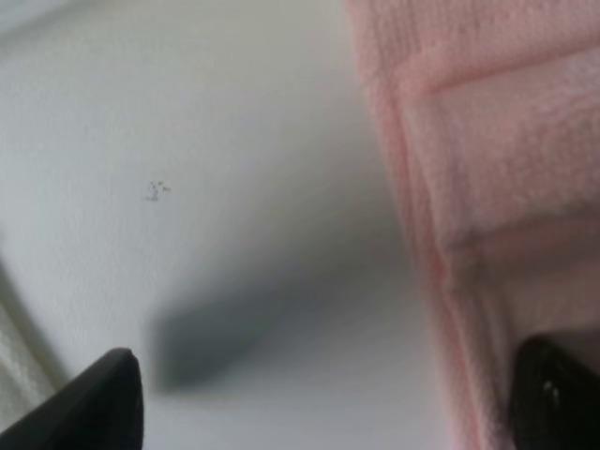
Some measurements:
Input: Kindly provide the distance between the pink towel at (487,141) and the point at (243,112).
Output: Around 4.3 centimetres, point to point.
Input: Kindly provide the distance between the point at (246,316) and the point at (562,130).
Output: Around 6.7 centimetres, point to point.
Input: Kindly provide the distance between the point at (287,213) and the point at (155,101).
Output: Around 3.1 centimetres, point to point.
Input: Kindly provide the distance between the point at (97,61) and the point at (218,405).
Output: Around 7.3 centimetres, point to point.
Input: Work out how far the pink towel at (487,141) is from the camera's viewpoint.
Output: 9.8 centimetres.
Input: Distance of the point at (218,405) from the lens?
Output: Approximately 12.2 centimetres.
